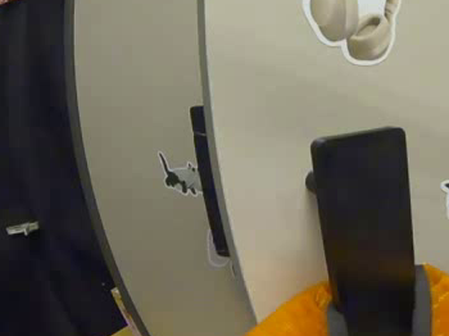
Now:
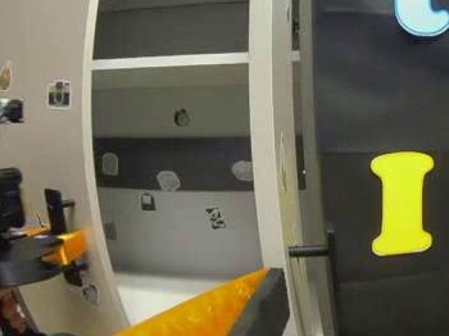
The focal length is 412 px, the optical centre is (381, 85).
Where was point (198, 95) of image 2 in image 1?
out of view
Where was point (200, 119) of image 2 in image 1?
hidden
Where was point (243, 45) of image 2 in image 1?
out of view
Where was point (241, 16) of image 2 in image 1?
out of view
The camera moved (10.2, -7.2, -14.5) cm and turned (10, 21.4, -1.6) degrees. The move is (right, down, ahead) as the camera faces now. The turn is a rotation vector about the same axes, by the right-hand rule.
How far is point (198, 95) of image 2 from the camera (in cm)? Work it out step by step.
Same point in image 1: out of view, so can't triangulate
Depth by eye ~ 72.4 cm
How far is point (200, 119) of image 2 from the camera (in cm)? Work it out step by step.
Same point in image 1: hidden, so can't triangulate
Depth by eye ~ 72.2 cm
